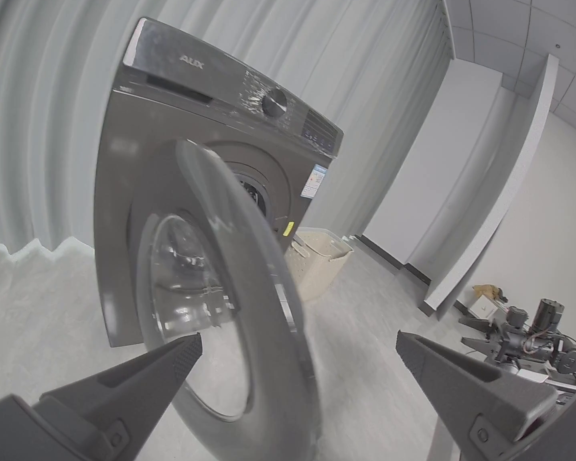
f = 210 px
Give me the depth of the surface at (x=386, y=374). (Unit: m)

0.865m

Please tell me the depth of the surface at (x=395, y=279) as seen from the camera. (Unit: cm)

210.9cm

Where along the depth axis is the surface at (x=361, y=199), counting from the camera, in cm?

218.9cm

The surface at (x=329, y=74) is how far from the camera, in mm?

1019mm

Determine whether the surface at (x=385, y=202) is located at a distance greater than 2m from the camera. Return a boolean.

true

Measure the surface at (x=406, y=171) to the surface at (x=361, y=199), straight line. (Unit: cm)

82.5cm

